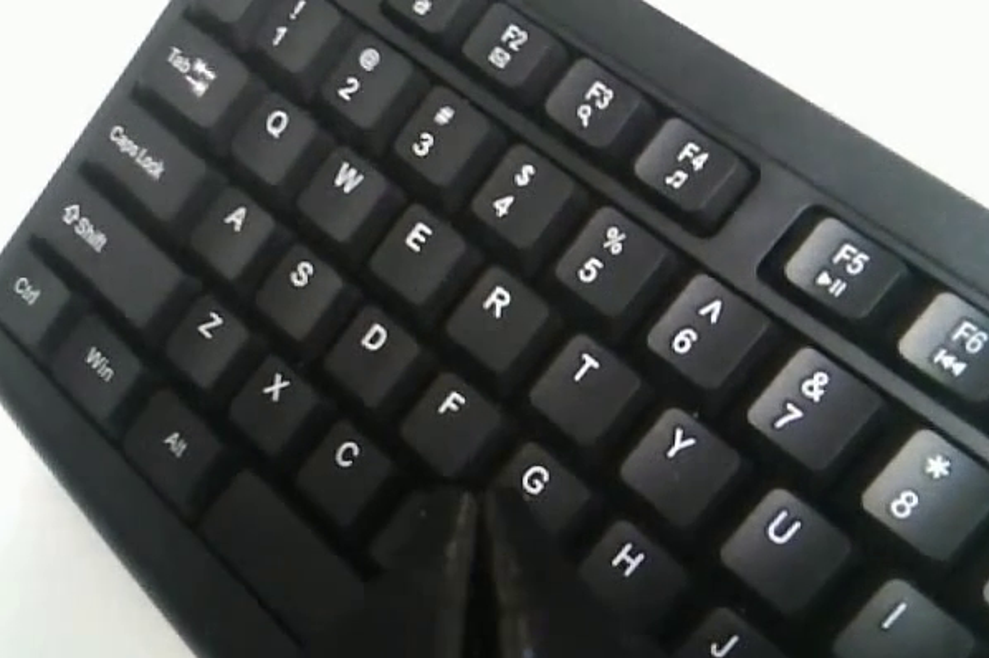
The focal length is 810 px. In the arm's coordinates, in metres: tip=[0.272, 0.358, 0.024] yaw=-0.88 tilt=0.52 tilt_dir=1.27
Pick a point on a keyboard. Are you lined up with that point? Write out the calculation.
Keyboard: at (361, 252)
Going straight down, the gripper lands at: (505, 573)
Gap right in the image ≈ -0.029 m
Gap up in the image ≈ 0.056 m
Image right, in the arm's axes = (cos(yaw), sin(yaw)) = (cos(-0.88), sin(-0.88)) = (0.637, -0.771)
Image up, in the arm's axes = (-sin(yaw), cos(yaw)) = (0.771, 0.637)
Move = gap right × image right + gap up × image up = -0.029 × (0.637, -0.771) + 0.056 × (0.771, 0.637) = (0.025, 0.058) m
Goal = tip + move = (0.272, 0.358) + (0.025, 0.058) = (0.297, 0.416) m
Distance to move = √(0.025² + 0.058²) = 0.063 m
Lined up (within 0.02 m)? 0.063 ≥ 0.02, so no
